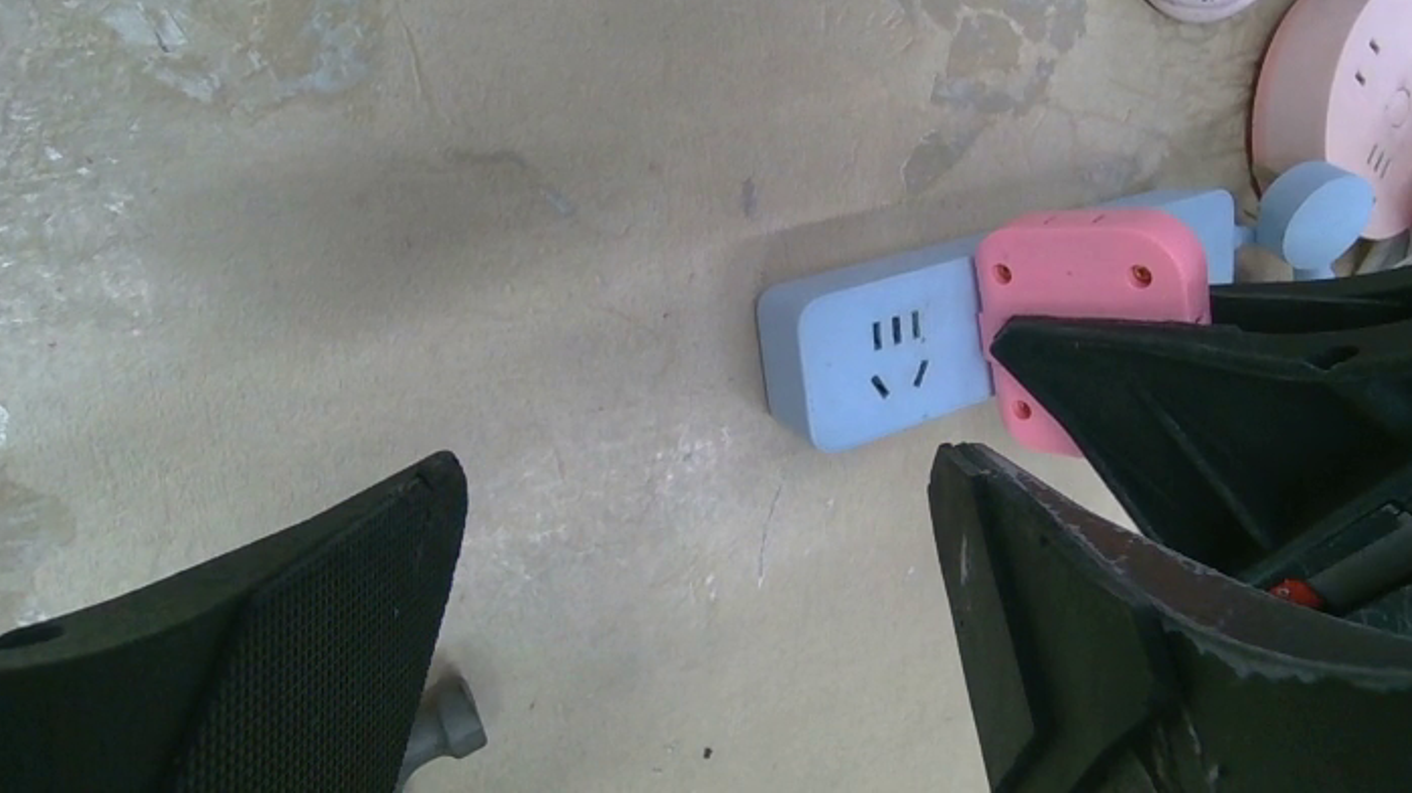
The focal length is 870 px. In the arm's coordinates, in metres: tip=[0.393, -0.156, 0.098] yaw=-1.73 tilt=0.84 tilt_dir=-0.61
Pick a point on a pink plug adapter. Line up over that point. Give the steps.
Pink plug adapter: at (1093, 261)
Going straight down, the gripper lands at: (578, 377)
Gap right in the picture ≈ 0.108 m
Gap up in the picture ≈ 0.032 m
Picture right, in the arm's axes = (cos(yaw), sin(yaw)) = (cos(-1.73), sin(-1.73)) = (-0.159, -0.987)
Picture up, in the arm's axes = (-sin(yaw), cos(yaw)) = (0.987, -0.159)
Move = gap right × picture right + gap up × picture up = 0.108 × (-0.159, -0.987) + 0.032 × (0.987, -0.159) = (0.014, -0.112) m
Target = tip + move = (0.393, -0.156) + (0.014, -0.112) = (0.407, -0.268) m
Length of the move = √(0.014² + (-0.112)²) = 0.113 m
Lined up before the move (within 0.02 m)? 0.113 ≥ 0.02, so no
